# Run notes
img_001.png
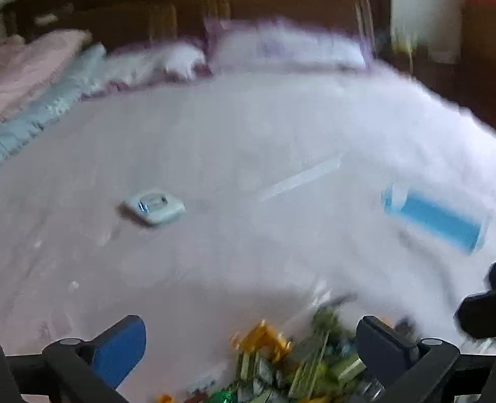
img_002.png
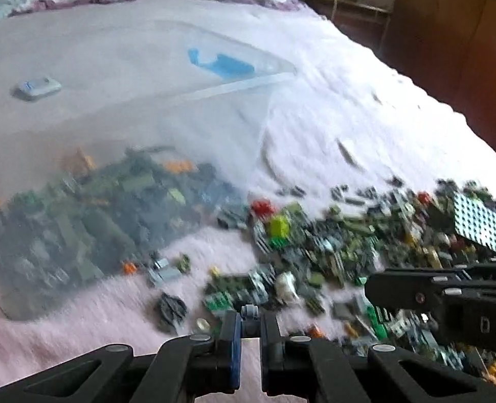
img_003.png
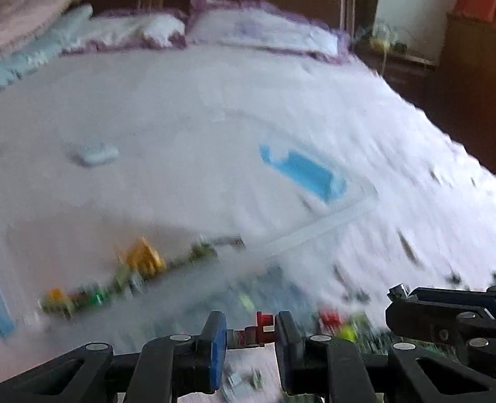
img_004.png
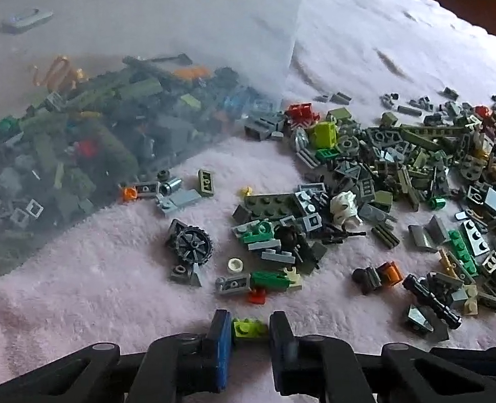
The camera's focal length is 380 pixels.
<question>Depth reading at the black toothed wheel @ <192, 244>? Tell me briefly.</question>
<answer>From the lens, the black toothed wheel @ <192, 244> is about 18.9 centimeters away.</answer>
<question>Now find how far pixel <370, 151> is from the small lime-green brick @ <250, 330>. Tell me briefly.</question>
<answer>The small lime-green brick @ <250, 330> and pixel <370, 151> sit about 14.9 centimeters from each other.</answer>
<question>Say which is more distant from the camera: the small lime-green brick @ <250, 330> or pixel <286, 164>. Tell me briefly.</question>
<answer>Of the two, the small lime-green brick @ <250, 330> and pixel <286, 164>, the farther is pixel <286, 164>.</answer>
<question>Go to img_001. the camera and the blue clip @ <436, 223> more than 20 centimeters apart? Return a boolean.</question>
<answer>True</answer>
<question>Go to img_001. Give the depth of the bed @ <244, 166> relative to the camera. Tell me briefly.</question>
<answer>The depth of the bed @ <244, 166> is 68.0 centimeters.</answer>
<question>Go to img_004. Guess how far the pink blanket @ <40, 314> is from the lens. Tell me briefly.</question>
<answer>The distance from the camera to the pink blanket @ <40, 314> is 15.5 centimeters.</answer>
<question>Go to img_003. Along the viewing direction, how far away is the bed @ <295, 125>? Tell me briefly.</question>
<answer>The distance from the camera to the bed @ <295, 125> is 79.8 centimeters.</answer>
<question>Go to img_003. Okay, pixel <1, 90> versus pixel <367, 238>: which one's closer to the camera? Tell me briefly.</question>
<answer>For pixel <1, 90> versus pixel <367, 238>, closer to the camera is pixel <367, 238>.</answer>
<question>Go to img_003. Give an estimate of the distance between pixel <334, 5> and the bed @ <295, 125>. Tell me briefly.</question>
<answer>The vector from pixel <334, 5> to the bed @ <295, 125> has a length of 133.8 centimeters.</answer>
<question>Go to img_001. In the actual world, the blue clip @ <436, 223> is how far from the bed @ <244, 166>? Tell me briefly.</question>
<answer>The segment joining the blue clip @ <436, 223> and the bed @ <244, 166> has a length of 42.5 centimeters.</answer>
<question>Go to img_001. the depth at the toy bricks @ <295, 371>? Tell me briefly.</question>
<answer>The toy bricks @ <295, 371> appears at a camera distance of 27.7 centimeters.</answer>
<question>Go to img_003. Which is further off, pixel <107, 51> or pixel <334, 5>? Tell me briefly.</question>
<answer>As for pixel <107, 51> and pixel <334, 5>, the farther away is pixel <334, 5>.</answer>
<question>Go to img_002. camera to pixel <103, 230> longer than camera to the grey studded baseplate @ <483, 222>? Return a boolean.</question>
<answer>False</answer>
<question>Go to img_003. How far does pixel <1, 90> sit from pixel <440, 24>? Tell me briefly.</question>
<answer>The direct distance between pixel <440, 24> and pixel <1, 90> works out to 221.3 centimeters.</answer>
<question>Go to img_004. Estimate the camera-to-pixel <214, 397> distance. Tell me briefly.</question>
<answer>Pixel <214, 397> appears at a camera distance of 14.1 centimeters.</answer>
